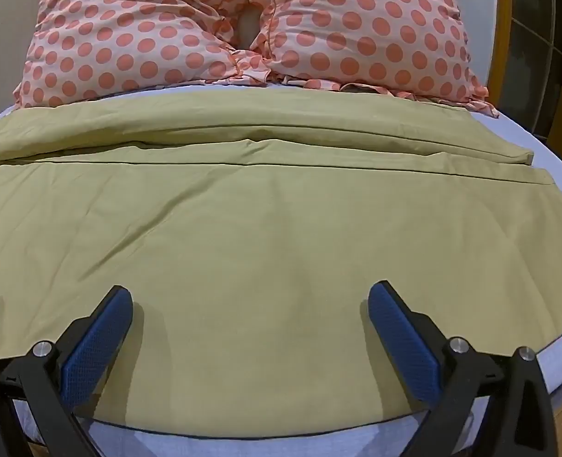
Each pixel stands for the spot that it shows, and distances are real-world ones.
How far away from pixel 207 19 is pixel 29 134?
14.39 inches

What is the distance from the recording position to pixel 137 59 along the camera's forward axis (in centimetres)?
33.1

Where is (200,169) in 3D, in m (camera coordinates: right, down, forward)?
(-0.056, -0.041, 0.189)

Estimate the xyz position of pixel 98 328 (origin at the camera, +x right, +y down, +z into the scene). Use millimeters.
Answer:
(-58, 34, 75)

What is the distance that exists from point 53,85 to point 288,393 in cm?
52.0

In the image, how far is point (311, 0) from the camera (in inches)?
12.44

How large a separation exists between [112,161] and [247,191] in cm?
11.7

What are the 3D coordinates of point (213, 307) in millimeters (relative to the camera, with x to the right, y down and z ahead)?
(-28, 34, 115)

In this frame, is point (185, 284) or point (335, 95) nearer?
point (185, 284)

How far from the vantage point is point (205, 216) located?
0.156 m

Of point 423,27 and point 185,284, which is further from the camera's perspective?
point 423,27

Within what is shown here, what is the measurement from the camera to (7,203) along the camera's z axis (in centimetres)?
14.6

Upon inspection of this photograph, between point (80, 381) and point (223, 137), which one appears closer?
point (80, 381)

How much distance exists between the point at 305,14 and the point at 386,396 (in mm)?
446

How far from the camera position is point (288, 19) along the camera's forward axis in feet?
1.137

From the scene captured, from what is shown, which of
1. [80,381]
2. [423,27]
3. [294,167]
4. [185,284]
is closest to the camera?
[80,381]

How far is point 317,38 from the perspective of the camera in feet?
1.117

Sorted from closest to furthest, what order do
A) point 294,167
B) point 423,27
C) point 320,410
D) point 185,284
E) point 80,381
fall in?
1. point 80,381
2. point 320,410
3. point 185,284
4. point 294,167
5. point 423,27

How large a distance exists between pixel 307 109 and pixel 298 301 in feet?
0.592

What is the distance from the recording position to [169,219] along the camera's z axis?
0.152 metres

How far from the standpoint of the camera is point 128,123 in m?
0.201

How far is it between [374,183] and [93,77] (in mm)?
428

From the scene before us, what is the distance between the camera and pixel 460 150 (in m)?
0.236
